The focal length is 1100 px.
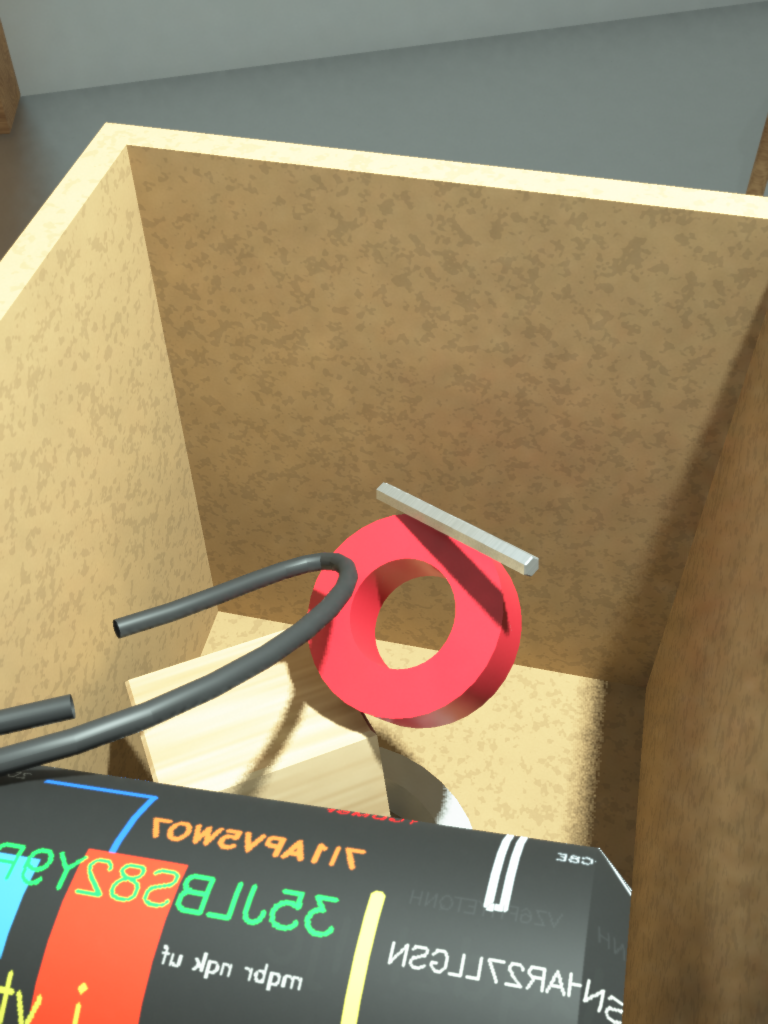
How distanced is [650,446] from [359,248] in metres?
0.110

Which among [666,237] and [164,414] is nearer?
[666,237]

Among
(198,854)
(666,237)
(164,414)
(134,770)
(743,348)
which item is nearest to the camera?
(198,854)

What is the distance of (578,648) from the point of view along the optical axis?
43.1cm

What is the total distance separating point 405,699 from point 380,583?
39mm

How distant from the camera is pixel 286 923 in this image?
0.553 ft

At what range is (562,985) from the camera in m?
0.157

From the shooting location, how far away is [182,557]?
40.9 centimetres

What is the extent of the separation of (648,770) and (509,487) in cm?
11.5

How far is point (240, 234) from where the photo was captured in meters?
0.319

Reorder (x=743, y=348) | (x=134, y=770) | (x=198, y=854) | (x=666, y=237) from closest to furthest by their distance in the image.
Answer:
(x=198, y=854), (x=666, y=237), (x=743, y=348), (x=134, y=770)

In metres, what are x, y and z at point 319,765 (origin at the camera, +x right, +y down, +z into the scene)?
(-0.018, 0.071, 0.308)

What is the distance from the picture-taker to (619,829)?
400mm

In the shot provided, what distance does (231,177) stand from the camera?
305mm

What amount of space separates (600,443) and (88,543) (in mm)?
161

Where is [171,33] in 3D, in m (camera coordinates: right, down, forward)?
(-0.484, -1.091, 2.502)

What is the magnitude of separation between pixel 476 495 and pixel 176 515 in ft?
0.354

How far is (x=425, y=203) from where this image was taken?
0.976 feet

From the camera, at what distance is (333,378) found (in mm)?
353

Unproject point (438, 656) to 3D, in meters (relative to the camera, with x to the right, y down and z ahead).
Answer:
(0.015, 0.040, 0.301)

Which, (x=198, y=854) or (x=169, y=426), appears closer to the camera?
(x=198, y=854)

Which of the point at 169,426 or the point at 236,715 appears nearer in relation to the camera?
the point at 236,715

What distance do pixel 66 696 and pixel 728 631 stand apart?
16.2 cm
